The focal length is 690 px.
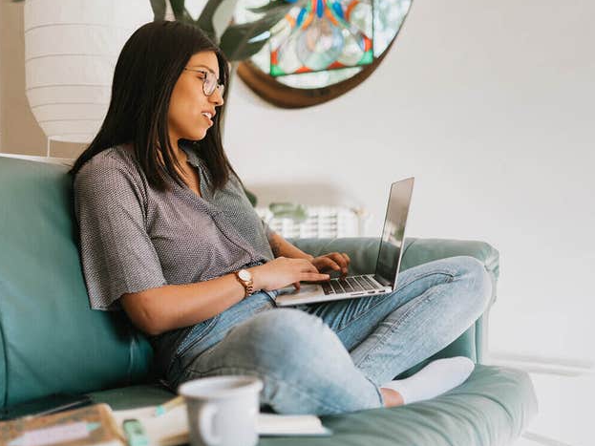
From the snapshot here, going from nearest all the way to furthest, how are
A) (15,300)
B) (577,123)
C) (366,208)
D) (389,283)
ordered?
(15,300) < (389,283) < (577,123) < (366,208)

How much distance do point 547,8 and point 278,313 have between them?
1591 millimetres

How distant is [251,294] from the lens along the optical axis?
4.14 ft

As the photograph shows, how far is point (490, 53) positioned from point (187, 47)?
48.0 inches

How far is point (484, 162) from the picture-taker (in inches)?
86.3

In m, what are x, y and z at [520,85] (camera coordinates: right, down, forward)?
(0.69, -0.43, 2.13)

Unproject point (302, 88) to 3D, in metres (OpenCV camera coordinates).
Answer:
(0.02, -0.51, 2.63)

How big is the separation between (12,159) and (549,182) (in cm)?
153

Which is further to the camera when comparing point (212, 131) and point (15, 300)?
point (212, 131)

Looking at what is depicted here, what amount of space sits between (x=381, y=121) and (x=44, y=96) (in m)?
1.12

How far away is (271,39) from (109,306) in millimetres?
1798

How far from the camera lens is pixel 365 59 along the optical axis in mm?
2495

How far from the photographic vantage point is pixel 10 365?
3.48ft

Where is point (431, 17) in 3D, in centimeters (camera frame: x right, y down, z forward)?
(45, -68, 229)

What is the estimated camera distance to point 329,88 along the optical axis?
2.55 m

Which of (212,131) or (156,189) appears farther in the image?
(212,131)

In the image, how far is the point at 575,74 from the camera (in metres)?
2.04

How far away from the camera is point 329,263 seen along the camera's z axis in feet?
4.65

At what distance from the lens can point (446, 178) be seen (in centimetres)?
226

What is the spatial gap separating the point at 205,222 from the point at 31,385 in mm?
414

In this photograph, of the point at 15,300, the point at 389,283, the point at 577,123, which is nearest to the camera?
the point at 15,300

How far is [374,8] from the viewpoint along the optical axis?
2.49 metres

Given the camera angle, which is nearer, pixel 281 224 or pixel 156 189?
pixel 156 189
